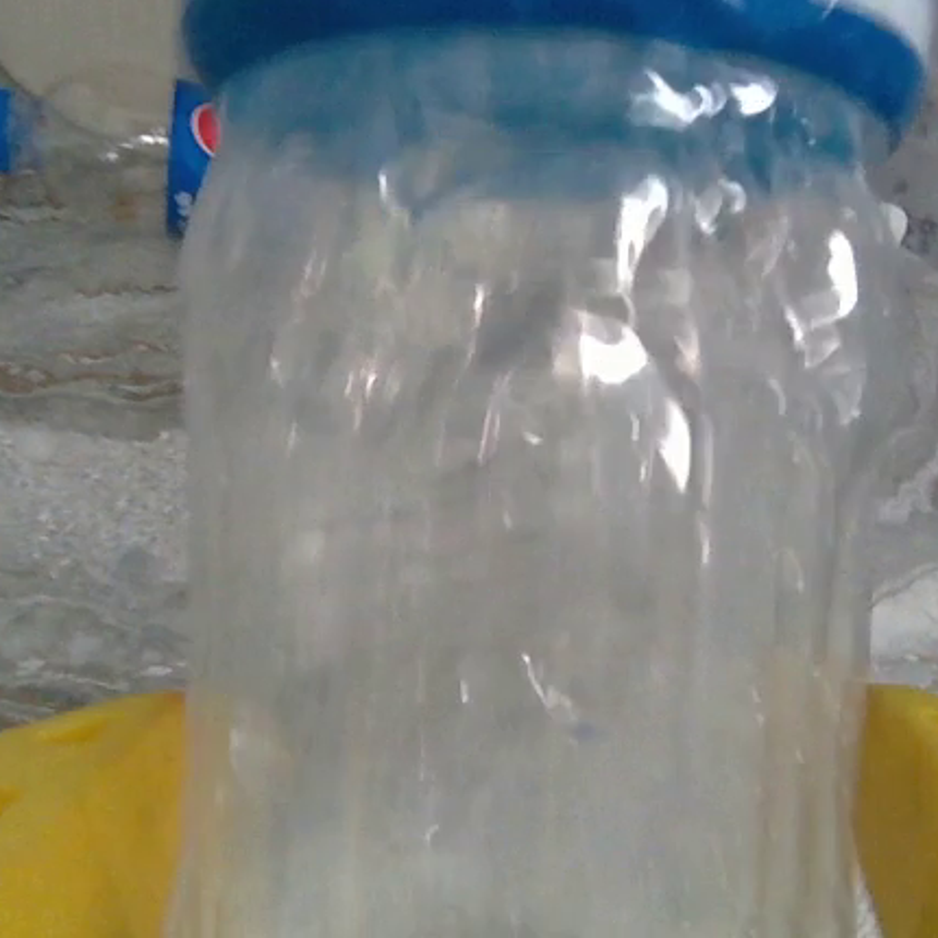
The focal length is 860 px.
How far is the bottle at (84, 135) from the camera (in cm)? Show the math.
Physical size ≈ 5.7 cm
Edge pixels: (70, 212), (95, 77)
Apparent size = √((95 − 70)² + (212 − 77)²) = 137 px
Distance = focal length × physical size ÷ apparent size = 860 × 5.7 ÷ 137 = 35.8 cm
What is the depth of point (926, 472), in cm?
42.4
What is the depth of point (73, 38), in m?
0.336
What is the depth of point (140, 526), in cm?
27.6
